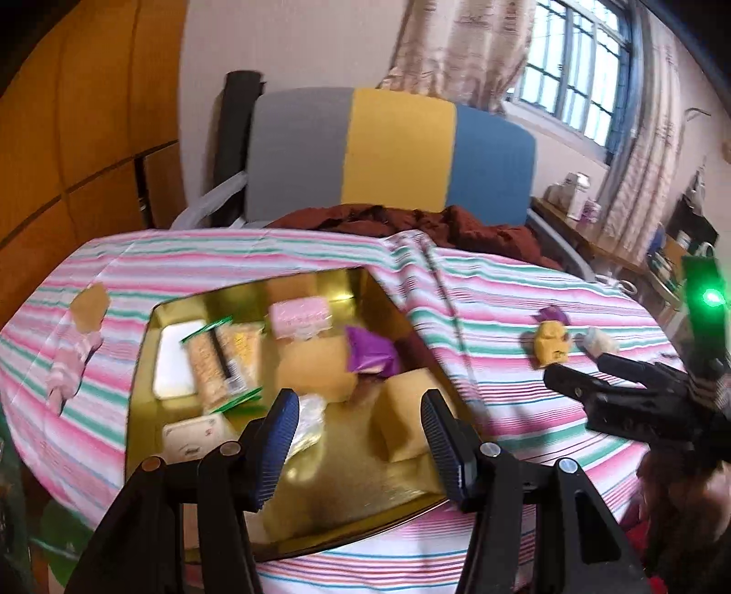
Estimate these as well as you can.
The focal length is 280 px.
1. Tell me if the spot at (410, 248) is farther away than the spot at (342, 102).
no
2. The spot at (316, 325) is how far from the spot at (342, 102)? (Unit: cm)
94.2 centimetres
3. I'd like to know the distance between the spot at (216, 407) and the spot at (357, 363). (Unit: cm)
13.5 centimetres
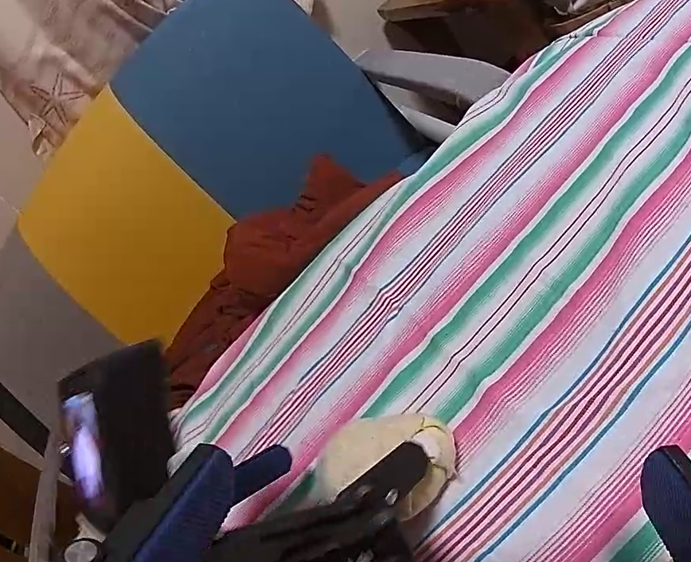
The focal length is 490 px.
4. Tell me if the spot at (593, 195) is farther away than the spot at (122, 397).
yes
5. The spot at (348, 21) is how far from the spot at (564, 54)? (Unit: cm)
88.3 centimetres
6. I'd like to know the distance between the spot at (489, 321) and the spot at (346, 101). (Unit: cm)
74.5 centimetres
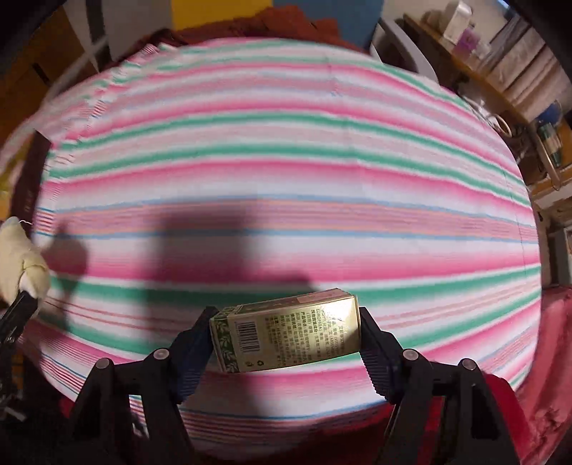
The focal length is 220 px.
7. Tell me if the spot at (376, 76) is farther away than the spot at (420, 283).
yes
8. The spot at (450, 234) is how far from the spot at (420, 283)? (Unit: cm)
7.3 centimetres
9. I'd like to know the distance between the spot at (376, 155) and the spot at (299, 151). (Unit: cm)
8.4 centimetres
